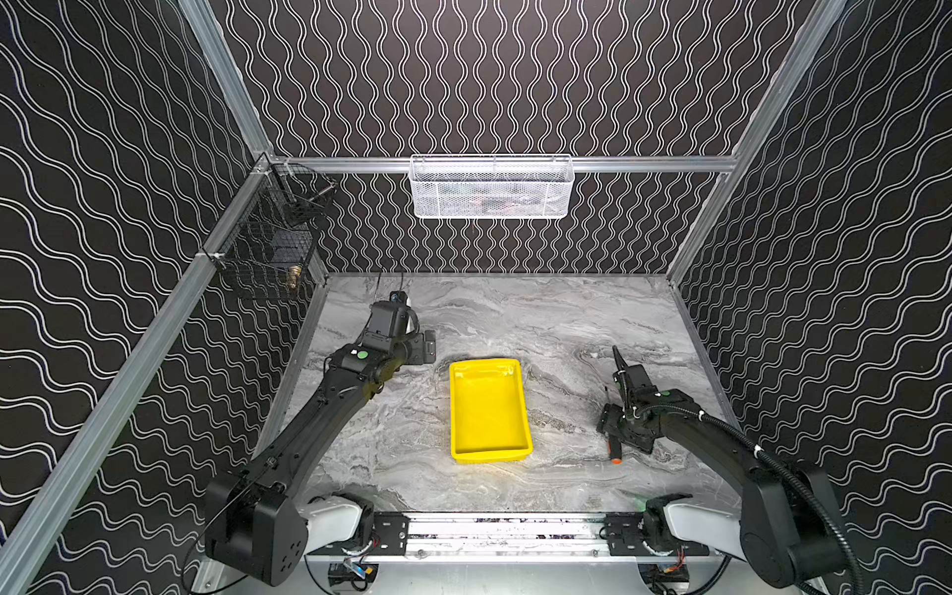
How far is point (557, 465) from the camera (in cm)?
85.3
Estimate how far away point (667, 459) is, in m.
0.856
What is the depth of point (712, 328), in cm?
107.3
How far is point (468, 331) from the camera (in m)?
1.094
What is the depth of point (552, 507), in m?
0.797
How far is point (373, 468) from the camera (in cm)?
84.6
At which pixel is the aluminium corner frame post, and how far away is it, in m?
(708, 220), 1.067 m
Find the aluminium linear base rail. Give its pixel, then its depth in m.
(430, 537), 0.769 m
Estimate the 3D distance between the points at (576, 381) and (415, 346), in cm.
47.6
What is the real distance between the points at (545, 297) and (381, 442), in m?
0.640
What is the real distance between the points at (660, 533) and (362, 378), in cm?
60.0
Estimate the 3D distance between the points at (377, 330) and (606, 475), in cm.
61.2
